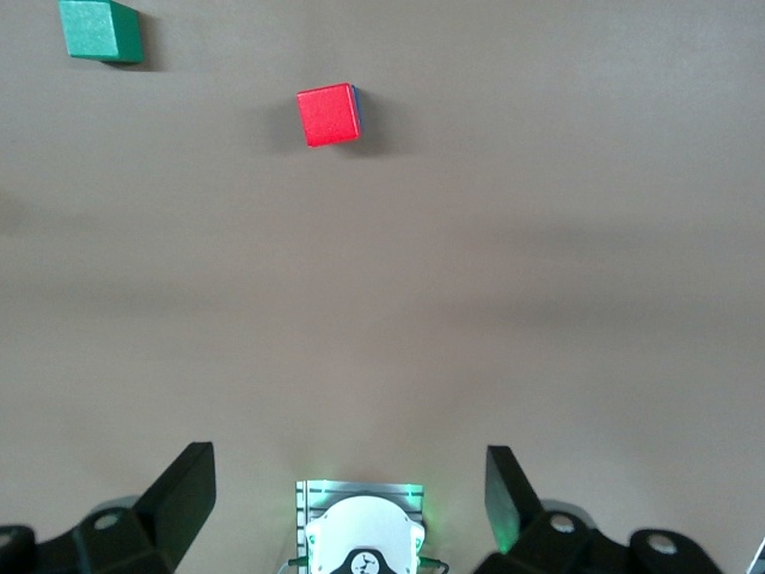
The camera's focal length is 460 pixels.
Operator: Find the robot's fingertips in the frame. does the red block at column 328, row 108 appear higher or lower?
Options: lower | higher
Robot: higher
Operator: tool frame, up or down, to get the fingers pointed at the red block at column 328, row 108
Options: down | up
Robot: up
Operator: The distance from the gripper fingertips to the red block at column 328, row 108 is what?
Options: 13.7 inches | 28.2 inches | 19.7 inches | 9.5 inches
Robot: 13.7 inches
